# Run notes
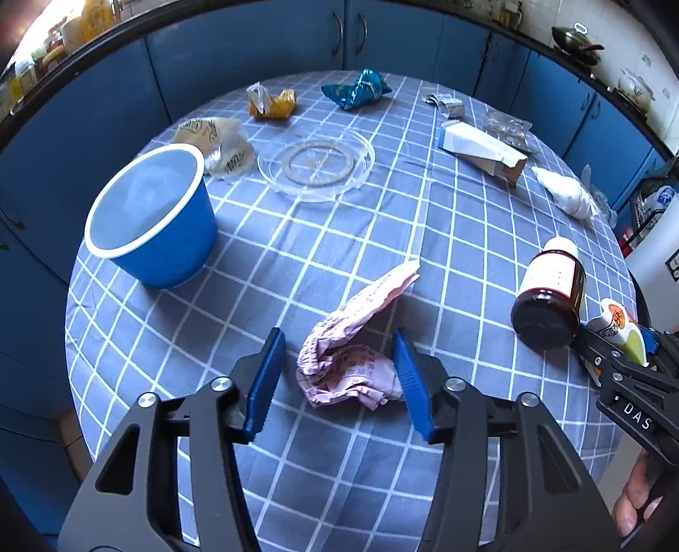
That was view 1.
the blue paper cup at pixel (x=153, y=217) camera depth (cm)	15.3
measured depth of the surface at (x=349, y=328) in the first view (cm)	10.4
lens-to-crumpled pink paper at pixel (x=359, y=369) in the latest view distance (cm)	10.5
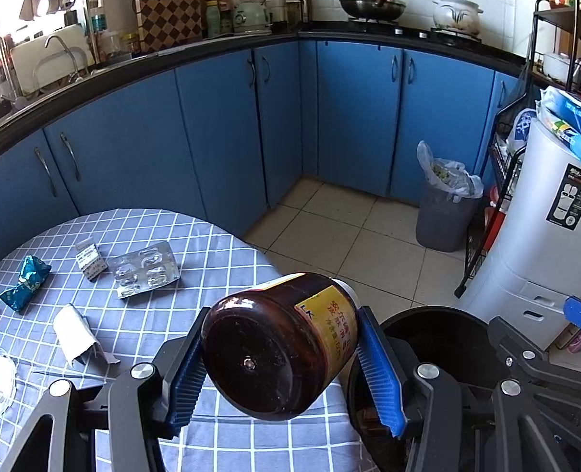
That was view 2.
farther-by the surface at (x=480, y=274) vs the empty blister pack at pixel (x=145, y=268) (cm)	43.1
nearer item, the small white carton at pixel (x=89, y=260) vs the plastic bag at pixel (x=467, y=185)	small white carton
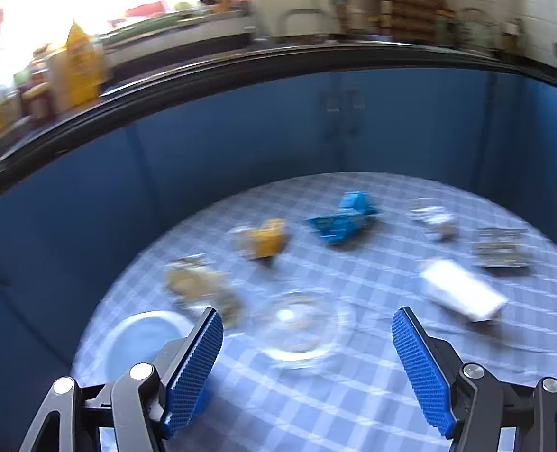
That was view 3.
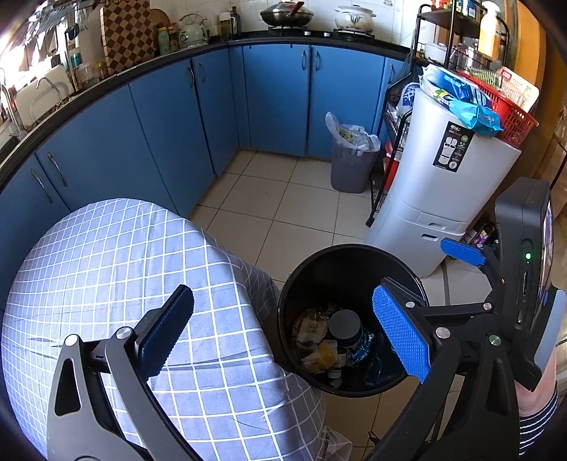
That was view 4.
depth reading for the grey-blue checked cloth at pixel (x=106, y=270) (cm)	20.9
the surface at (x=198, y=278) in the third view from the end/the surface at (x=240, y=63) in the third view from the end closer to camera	surface at (x=198, y=278) in the third view from the end
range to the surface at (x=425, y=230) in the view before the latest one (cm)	31.4
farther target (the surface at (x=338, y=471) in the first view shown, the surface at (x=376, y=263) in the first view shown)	surface at (x=376, y=263) in the first view shown
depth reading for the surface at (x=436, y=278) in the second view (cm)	103.6
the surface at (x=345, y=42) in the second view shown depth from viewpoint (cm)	100.8
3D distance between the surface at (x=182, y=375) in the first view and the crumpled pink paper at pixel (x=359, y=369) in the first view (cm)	9.2
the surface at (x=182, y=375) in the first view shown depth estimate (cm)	11.2
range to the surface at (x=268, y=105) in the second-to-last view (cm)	46.5
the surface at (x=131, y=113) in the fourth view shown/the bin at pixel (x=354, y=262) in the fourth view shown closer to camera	bin at pixel (x=354, y=262) in the fourth view shown
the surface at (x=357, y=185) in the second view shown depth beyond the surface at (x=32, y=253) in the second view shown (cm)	110.2
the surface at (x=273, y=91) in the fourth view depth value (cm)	104.4
